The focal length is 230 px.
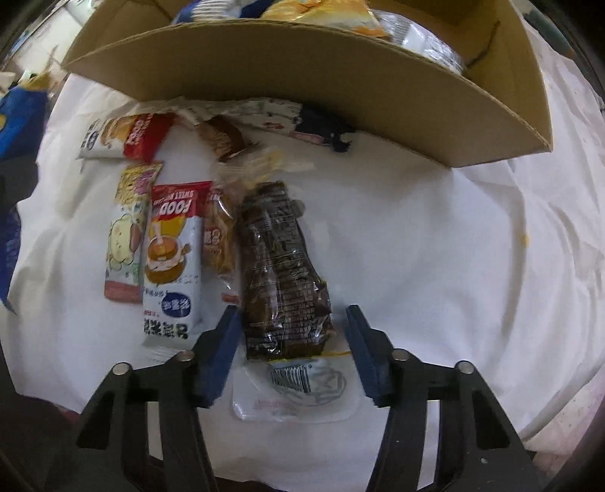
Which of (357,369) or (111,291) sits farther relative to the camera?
(111,291)

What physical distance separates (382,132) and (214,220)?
0.110 meters

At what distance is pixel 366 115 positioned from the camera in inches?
4.25

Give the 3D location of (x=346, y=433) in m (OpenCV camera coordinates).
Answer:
(0.031, 0.103, 0.100)

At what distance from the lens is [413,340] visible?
4.37 inches

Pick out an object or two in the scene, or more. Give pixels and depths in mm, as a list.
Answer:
- red-and-white bar [125, 138]: 115 mm
- dark brown snack pack [282, 273]: 109 mm
- white sheet [435, 265]: 116 mm

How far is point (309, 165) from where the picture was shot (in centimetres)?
12.4

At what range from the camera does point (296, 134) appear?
0.409 feet

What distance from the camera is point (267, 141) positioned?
12.6 cm

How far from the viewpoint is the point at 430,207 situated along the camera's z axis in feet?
0.394

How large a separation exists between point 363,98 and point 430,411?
182mm

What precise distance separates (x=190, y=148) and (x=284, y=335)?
0.123 meters

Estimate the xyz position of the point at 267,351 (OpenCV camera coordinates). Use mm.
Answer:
(-12, 47, 104)

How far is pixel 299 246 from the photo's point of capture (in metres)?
0.113

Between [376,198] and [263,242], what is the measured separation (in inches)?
2.61

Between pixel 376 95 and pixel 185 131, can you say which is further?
pixel 185 131

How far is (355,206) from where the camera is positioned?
121mm
